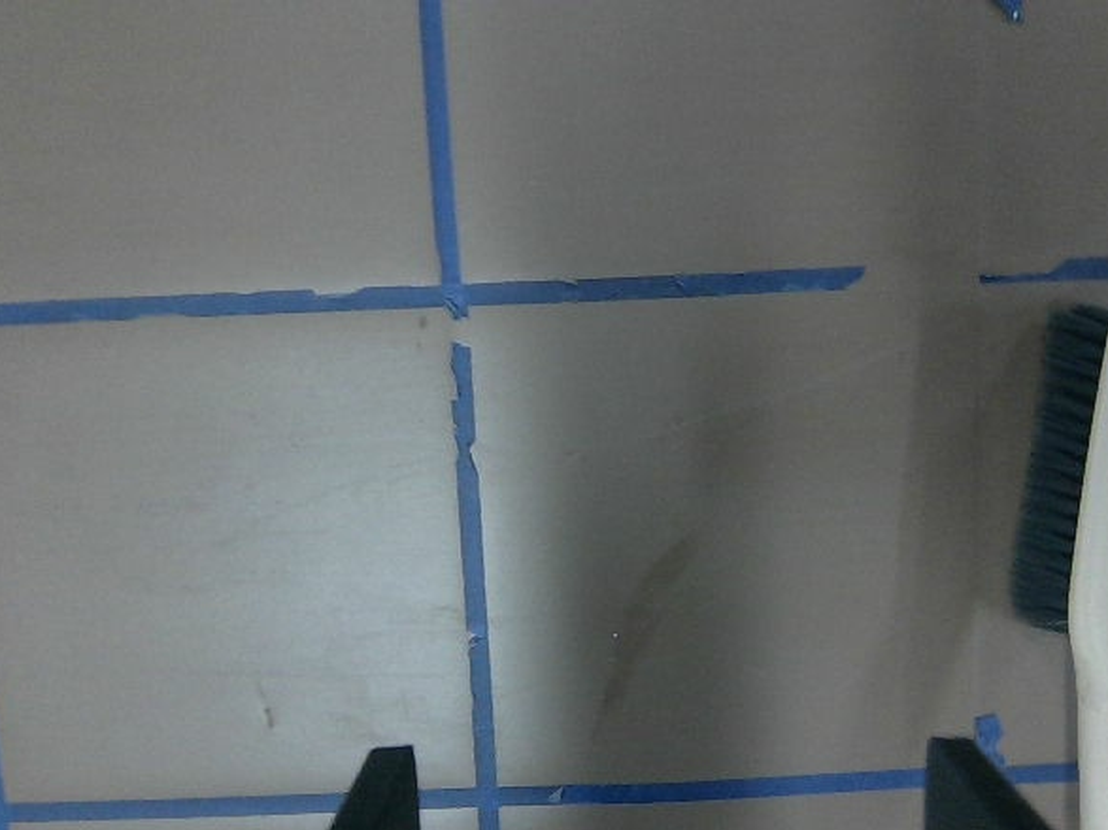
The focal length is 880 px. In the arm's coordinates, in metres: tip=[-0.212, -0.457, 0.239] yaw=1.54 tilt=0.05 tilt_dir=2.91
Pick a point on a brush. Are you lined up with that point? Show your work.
Brush: pixel (1090, 566)
Going straight down, the gripper lands at: (623, 546)
Error right in the picture ≈ 0.188 m
Error up in the picture ≈ -0.004 m
Picture right, in the arm's axes = (cos(yaw), sin(yaw)) = (cos(1.54), sin(1.54)) = (0.031, 1.000)
Picture up, in the arm's axes = (-sin(yaw), cos(yaw)) = (-1.000, 0.031)
Move = error right · picture right + error up · picture up = 0.188 · (0.031, 1.000) + (-0.004) · (-1.000, 0.031) = (0.010, 0.188) m
Target = tip + move = (-0.212, -0.457) + (0.010, 0.188) = (-0.202, -0.269) m
Length of the move = √(0.010² + 0.188²) = 0.188 m
Lined up (within 0.02 m)? 0.188 ≥ 0.02, so no
